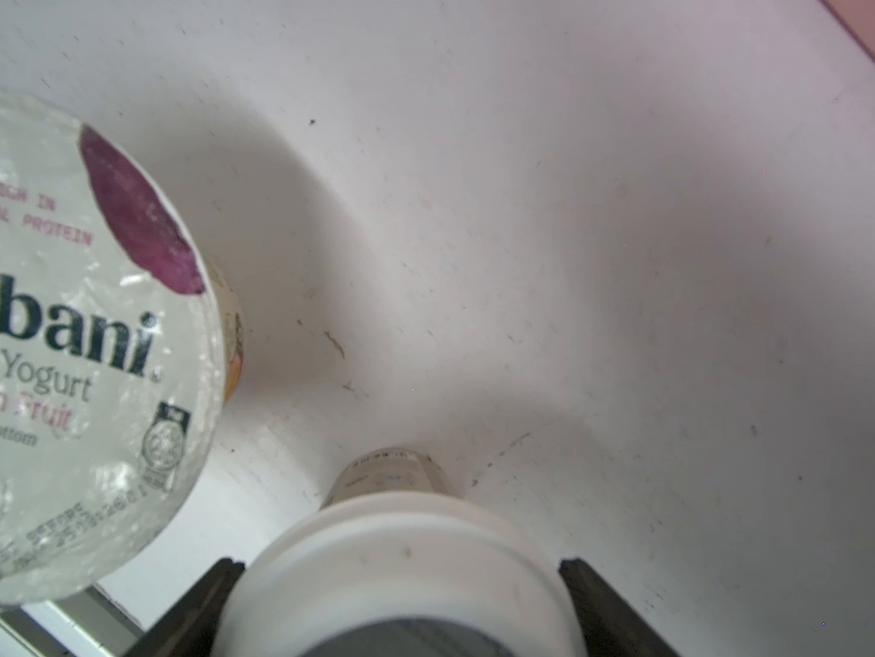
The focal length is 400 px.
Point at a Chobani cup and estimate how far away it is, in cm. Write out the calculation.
Location: (5, 345)
Endpoints: (29, 98), (29, 602)
Apparent span = 602 − 98 = 504 px
Physical span ≈ 9.2 cm
Distance = focal length × physical span / apparent span = 400 × 9.2 / 504 = 7.3 cm
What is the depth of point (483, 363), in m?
0.14
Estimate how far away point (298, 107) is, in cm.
12.4
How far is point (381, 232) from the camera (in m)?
0.13
